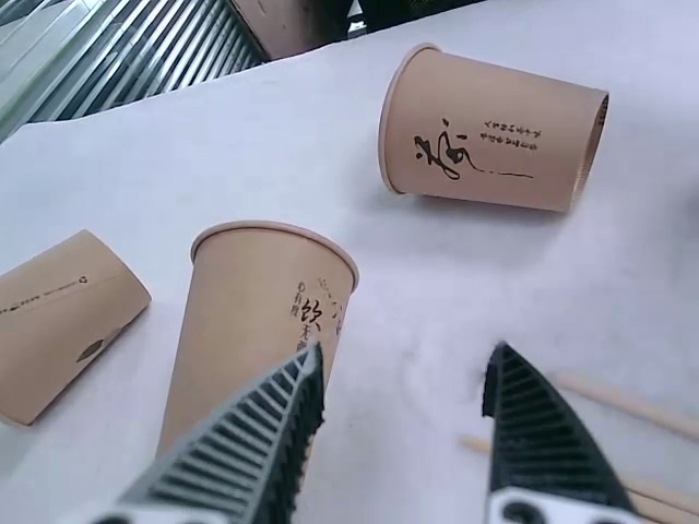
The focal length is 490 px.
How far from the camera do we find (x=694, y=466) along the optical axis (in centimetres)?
15.6

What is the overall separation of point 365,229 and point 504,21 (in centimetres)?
24.0

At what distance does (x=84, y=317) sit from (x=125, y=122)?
33.2 cm

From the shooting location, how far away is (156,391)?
25.7cm

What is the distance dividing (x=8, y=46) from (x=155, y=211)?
527 millimetres

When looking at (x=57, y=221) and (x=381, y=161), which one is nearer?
(x=381, y=161)

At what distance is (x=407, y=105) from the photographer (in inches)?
8.75

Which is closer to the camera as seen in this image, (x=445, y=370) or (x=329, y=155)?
(x=445, y=370)

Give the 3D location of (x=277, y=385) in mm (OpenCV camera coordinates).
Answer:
(-16, 27, 108)

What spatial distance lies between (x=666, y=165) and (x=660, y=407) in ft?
0.412

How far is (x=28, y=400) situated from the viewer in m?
0.242

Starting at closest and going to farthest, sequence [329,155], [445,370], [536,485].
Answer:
1. [536,485]
2. [445,370]
3. [329,155]

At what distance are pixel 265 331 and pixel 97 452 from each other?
143 millimetres

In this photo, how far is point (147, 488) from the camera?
8.0 centimetres

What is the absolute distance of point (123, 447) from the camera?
243 mm

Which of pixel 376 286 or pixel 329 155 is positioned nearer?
pixel 376 286

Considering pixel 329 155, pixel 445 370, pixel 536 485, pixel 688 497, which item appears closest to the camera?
pixel 536 485

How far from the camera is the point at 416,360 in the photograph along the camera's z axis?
0.704 ft

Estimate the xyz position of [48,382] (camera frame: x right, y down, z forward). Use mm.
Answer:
(-151, 59, 247)

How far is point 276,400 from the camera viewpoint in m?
0.105

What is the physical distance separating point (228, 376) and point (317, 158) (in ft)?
0.729

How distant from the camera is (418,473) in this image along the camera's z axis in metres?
0.184

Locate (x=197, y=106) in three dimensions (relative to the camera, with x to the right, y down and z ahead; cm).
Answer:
(-15.0, -15.5, 48.4)
